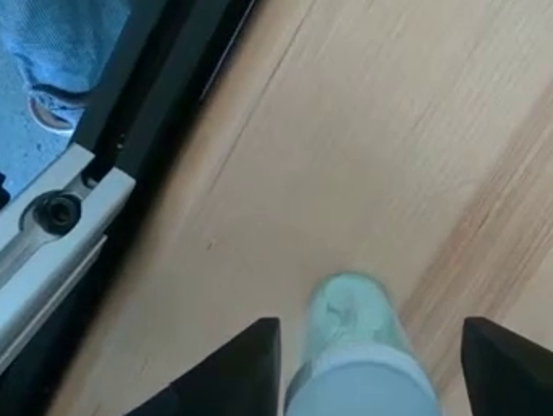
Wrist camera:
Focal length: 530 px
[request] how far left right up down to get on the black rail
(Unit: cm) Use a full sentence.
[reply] Centering the claw on the black rail means moving it 5.7 centimetres to the left and 5.0 centimetres up.
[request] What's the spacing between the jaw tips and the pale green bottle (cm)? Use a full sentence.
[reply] The straight-line distance between the gripper tips and the pale green bottle is 2.8 centimetres.
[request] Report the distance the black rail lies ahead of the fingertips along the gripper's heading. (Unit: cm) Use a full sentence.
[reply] To be level with the black rail, the gripper must still advance 4.7 centimetres.
